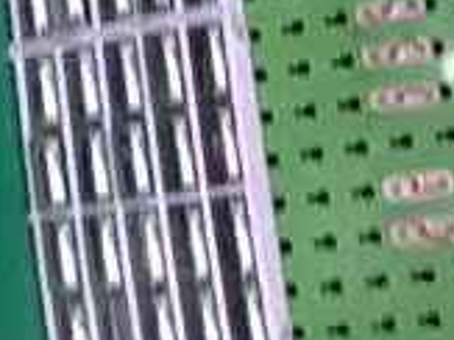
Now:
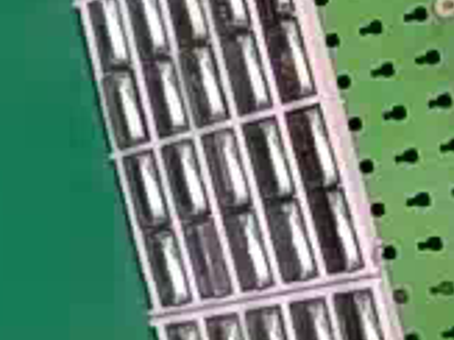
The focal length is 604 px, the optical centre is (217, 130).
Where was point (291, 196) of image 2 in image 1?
[207, 282]
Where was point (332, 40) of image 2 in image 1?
[267, 117]
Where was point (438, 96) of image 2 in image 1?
[362, 187]
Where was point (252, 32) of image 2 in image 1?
[186, 112]
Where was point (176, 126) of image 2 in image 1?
[100, 197]
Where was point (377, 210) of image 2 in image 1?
[291, 292]
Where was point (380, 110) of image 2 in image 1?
[305, 193]
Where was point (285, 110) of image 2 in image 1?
[211, 195]
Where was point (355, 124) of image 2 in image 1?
[279, 204]
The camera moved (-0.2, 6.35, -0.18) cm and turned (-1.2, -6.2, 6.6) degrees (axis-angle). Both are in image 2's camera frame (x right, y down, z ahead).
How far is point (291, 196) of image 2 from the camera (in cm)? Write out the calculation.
Match in image 1: (207, 282)
Lens distortion: small
With the camera's turn undone = (207, 282) rotated by (1.2, 6.2, -6.6) degrees = (289, 266)
Parallax in y = 266 - 196 = 70 px
Pixels from centre = 266 - 130 = 136 px
Depth = (focal length · move down - pixels from centre · move ahead) / parallax = (604 · 6.35 - 136 · (-0.18)) / 70 = (3835.4 - (-24.48)) / 70 = 3859.88 / 70 = 55.1 cm
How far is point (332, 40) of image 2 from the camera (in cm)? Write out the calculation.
Match in image 1: (267, 117)
Lens distortion: small
With the camera's turn undone = (267, 117) rotated by (1.2, 6.2, -6.6) degrees = (331, 95)
Parallax in y = 95 - 40 = 55 px
Pixels from centre = 95 - 130 = -35 px
Depth = (focal length · move down - pixels from centre · move ahead) / parallax = (604 · 6.35 - (-35) · (-0.18)) / 55 = (3835.4 - 6.3) / 55 = 3829.1 / 55 = 69.6 cm
